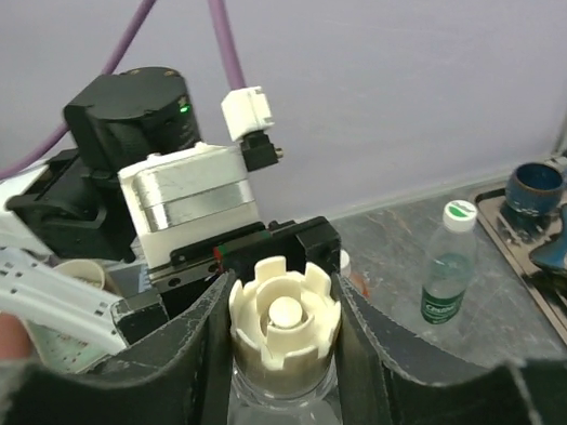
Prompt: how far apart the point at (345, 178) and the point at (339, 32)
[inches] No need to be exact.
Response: Around 11 in.

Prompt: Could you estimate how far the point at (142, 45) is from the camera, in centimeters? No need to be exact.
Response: Roughly 56 cm from the viewpoint.

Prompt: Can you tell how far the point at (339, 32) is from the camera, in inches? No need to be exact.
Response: The point at (339, 32) sits about 24 in away.

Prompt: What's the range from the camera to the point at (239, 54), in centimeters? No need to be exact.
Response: The camera is 60 cm from the point at (239, 54).

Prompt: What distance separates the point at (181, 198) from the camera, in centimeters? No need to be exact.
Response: Maybe 16 cm.

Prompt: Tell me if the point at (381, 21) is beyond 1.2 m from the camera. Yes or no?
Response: No

